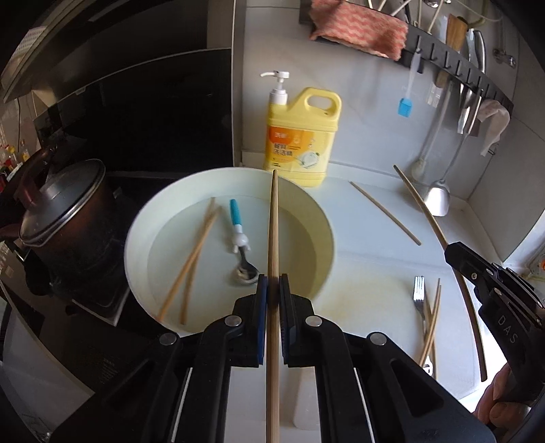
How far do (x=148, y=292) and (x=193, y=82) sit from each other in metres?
0.370

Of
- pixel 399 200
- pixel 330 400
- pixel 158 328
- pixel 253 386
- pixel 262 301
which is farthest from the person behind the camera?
pixel 399 200

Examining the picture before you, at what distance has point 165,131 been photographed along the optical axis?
1.262 ft

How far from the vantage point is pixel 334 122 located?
0.349m

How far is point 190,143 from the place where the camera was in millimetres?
406

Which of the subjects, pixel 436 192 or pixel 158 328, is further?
pixel 436 192

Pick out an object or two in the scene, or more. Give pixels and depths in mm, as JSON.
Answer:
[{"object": "white bowl", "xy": [320, 222], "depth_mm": 306}, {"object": "fork", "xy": [419, 293], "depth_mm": 280}, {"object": "blue handle", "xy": [239, 245], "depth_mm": 304}, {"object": "single chopstick", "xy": [273, 239], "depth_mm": 150}, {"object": "cutting board", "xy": [368, 293], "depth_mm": 284}, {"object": "yellow detergent jug", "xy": [299, 136], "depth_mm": 368}]

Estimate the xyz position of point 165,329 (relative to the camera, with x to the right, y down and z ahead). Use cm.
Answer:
(-14.9, 14.1, 23.8)

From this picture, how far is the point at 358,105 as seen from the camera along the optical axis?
14.83 inches

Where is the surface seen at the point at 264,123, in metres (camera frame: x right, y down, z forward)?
(-0.019, -0.243, 0.440)

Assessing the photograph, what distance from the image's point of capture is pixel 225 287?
0.877 ft

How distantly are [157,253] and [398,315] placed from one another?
1.264 ft

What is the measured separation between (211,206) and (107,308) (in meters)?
0.261

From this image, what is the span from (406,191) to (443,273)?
10.60 inches

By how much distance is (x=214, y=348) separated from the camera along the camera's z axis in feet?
0.191

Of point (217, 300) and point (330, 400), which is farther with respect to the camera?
point (217, 300)

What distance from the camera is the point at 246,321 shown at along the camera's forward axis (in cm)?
7.7

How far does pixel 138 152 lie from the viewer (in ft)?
1.404
